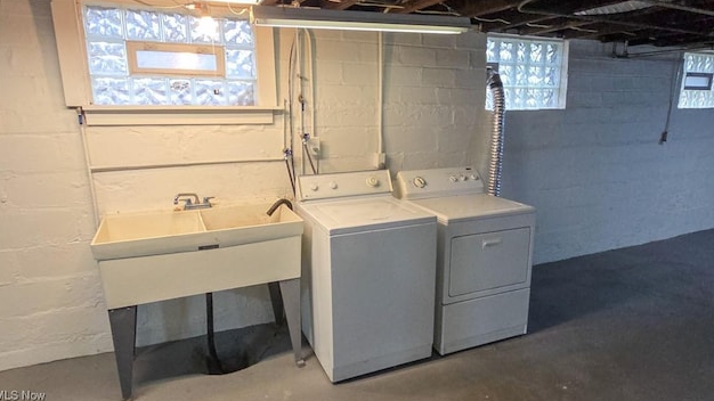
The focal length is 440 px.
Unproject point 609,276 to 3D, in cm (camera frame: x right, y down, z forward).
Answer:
(205, 62, 355)

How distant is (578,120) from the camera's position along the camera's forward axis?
3699 mm

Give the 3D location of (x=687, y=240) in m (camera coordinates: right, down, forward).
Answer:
(3.33, 0.41, 4.40)

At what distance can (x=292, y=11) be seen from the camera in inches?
79.4

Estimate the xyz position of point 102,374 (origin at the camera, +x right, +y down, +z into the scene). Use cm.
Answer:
(-132, 90, 227)

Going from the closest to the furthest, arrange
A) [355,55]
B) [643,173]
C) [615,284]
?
[355,55] < [615,284] < [643,173]

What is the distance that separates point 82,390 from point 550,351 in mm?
2466

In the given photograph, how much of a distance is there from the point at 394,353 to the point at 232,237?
1029 mm

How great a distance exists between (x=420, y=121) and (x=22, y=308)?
2.53 m

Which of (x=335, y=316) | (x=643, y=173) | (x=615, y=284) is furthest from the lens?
(x=643, y=173)

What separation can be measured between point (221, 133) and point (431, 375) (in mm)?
1735

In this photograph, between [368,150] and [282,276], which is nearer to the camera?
[282,276]

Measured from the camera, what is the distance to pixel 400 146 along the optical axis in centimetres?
294

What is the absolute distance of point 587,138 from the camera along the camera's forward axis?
3.78 metres

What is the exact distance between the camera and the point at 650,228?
14.3 feet

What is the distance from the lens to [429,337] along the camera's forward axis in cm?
236

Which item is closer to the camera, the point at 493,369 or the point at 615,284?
the point at 493,369

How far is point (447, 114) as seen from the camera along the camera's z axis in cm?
305

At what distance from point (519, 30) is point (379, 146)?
1427 millimetres

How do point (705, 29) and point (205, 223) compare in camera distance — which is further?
point (705, 29)

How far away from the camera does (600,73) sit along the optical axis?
3.71m

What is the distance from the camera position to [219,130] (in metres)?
2.46

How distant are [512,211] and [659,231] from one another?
2995 millimetres
